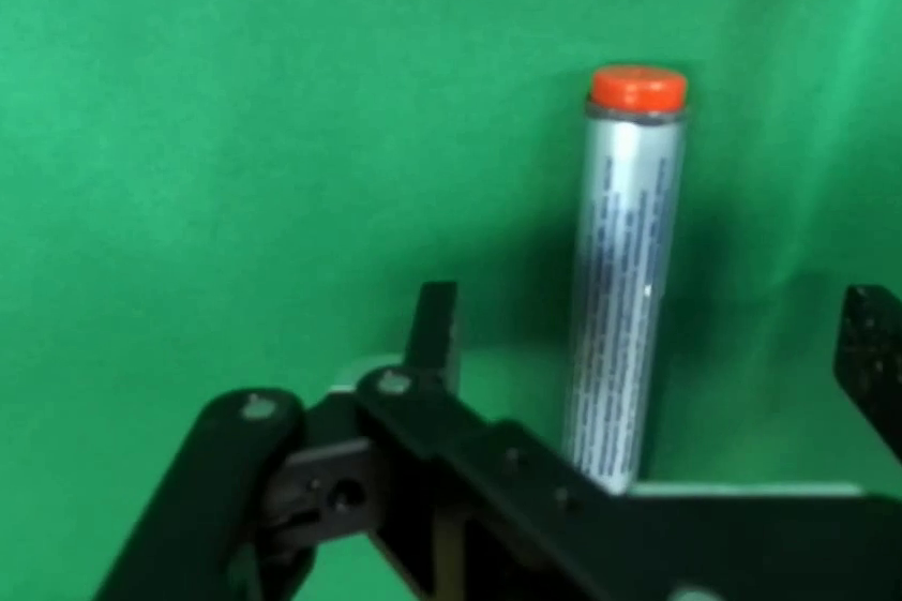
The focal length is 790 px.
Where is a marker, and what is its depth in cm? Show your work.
Pixel: (627, 266)
Endpoints: (574, 275), (665, 282)
Size in the image = √((665 − 574)² + (282 − 275)²) = 91 px
Real size ≈ 1.7 cm
Depth = focal length × real size / size in the image = 790 × 1.7 / 91 = 14.8 cm
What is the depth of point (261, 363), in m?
0.17
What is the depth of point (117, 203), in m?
0.16
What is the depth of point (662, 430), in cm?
18.1
